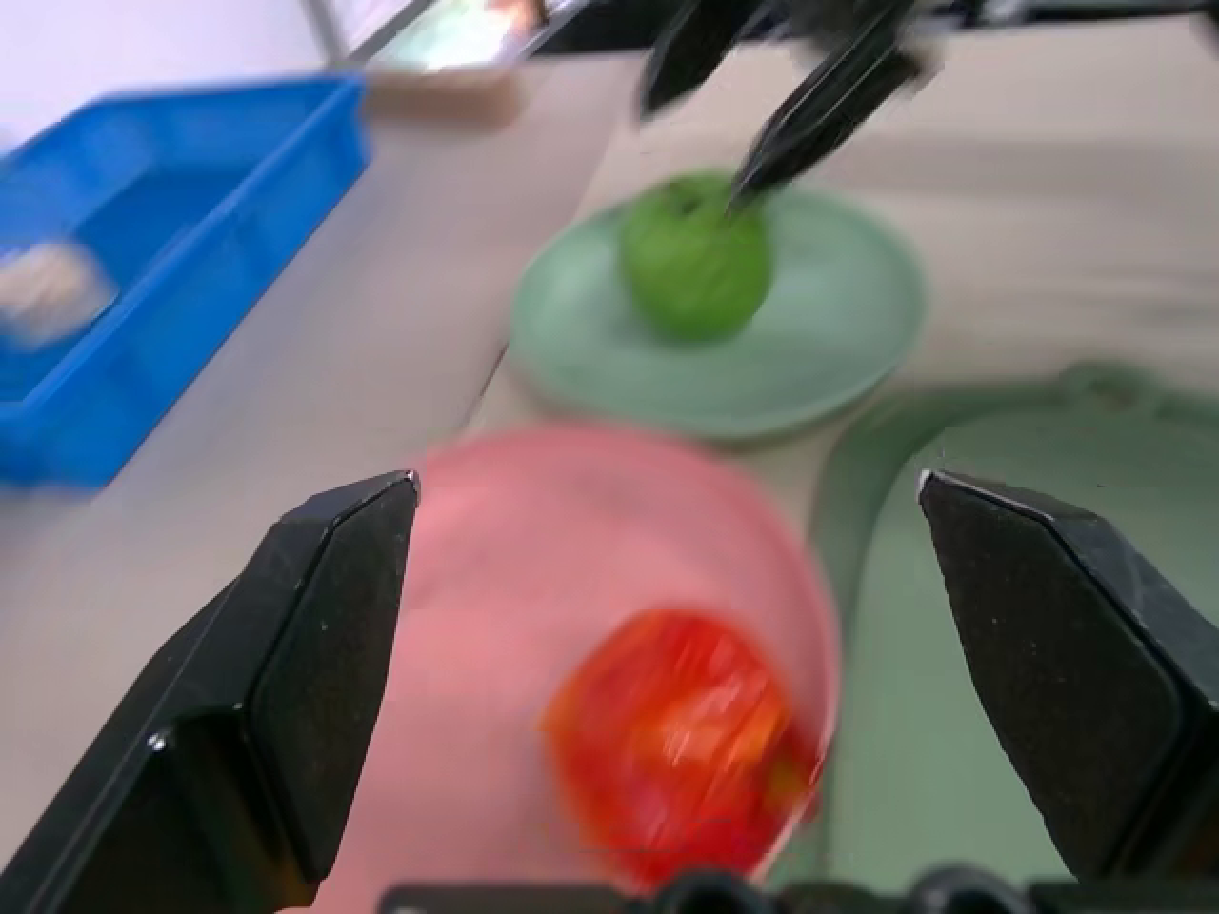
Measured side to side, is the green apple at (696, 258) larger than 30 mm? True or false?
True.
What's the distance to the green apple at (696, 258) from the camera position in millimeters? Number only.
324
